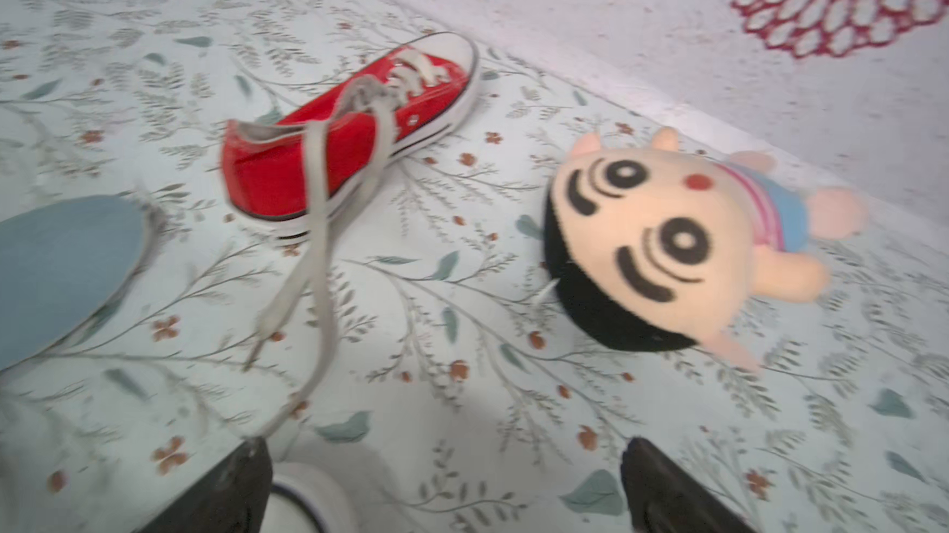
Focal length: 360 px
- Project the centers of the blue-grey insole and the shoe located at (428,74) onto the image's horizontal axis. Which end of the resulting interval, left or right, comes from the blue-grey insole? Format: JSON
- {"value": "left"}
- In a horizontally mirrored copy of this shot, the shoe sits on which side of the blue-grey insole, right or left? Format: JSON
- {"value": "left"}
